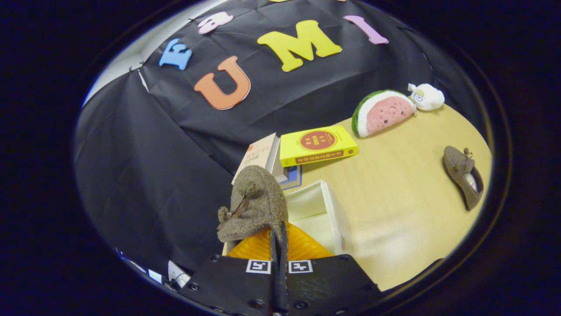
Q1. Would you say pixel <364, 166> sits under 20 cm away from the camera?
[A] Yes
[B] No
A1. [B]

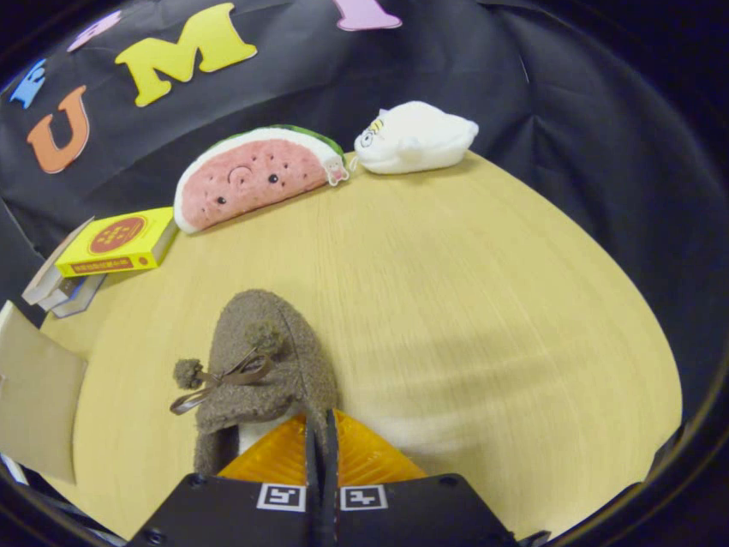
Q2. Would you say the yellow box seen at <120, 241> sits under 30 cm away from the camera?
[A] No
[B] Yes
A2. [A]

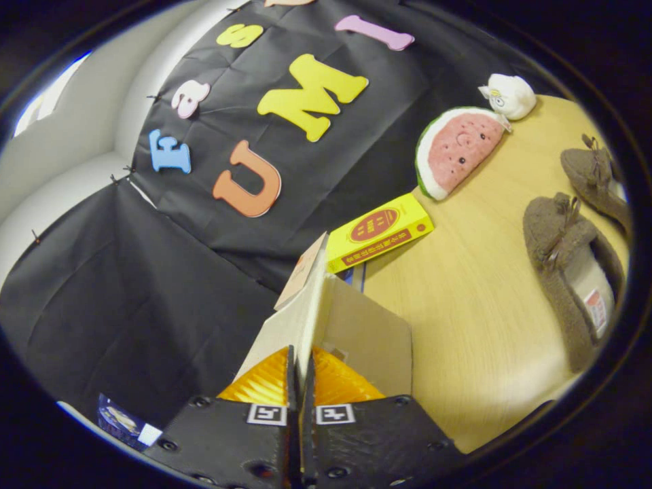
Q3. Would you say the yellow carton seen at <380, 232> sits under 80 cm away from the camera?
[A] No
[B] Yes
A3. [B]

